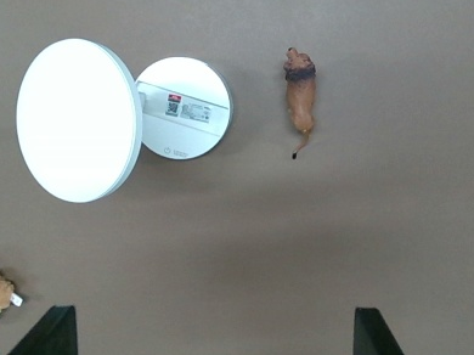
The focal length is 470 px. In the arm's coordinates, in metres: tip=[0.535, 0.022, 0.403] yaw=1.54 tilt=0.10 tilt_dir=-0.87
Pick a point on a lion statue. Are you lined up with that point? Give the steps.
Lion statue: pixel (302, 94)
Where the gripper would land: (263, 139)
Gap right in the picture ≈ 0.045 m
Gap up in the picture ≈ 0.056 m
Picture right, in the arm's axes = (cos(yaw), sin(yaw)) = (cos(1.54), sin(1.54)) = (0.031, 1.000)
Picture up, in the arm's axes = (-sin(yaw), cos(yaw)) = (-1.000, 0.031)
Move = gap right × picture right + gap up × picture up = 0.045 × (0.031, 1.000) + 0.056 × (-1.000, 0.031) = (-0.055, 0.047) m
Goal = tip + move = (0.535, 0.022) + (-0.055, 0.047) = (0.480, 0.069) m
Distance to move = √((-0.055)² + 0.047²) = 0.072 m
Lined up (within 0.02 m)? 0.072 ≥ 0.02, so no
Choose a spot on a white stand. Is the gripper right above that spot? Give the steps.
White stand: pixel (182, 107)
Where the gripper would land: (263, 139)
Gap right in the picture ≈ -0.090 m
Gap up in the picture ≈ 0.042 m
Picture right, in the arm's axes = (cos(yaw), sin(yaw)) = (cos(1.54), sin(1.54)) = (0.031, 1.000)
Picture up, in the arm's axes = (-sin(yaw), cos(yaw)) = (-1.000, 0.031)
Move = gap right × picture right + gap up × picture up = -0.090 × (0.031, 1.000) + 0.042 × (-1.000, 0.031) = (-0.045, -0.089) m
Goal = tip + move = (0.535, 0.022) + (-0.045, -0.089) = (0.490, -0.067) m
Distance to move = √((-0.045)² + (-0.089)²) = 0.100 m
Lined up (within 0.02 m)? 0.100 ≥ 0.02, so no
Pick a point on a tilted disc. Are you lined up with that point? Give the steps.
Tilted disc: pixel (79, 119)
Where the gripper would land: (263, 139)
Gap right in the picture ≈ -0.119 m
Gap up in the picture ≈ 0.052 m
Picture right, in the arm's axes = (cos(yaw), sin(yaw)) = (cos(1.54), sin(1.54)) = (0.031, 1.000)
Picture up, in the arm's axes = (-sin(yaw), cos(yaw)) = (-1.000, 0.031)
Move = gap right × picture right + gap up × picture up = -0.119 × (0.031, 1.000) + 0.052 × (-1.000, 0.031) = (-0.056, -0.117) m
Goal = tip + move = (0.535, 0.022) + (-0.056, -0.117) = (0.479, -0.095) m
Distance to move = √((-0.056)² + (-0.117)²) = 0.130 m
Lined up (within 0.02 m)? 0.130 ≥ 0.02, so no
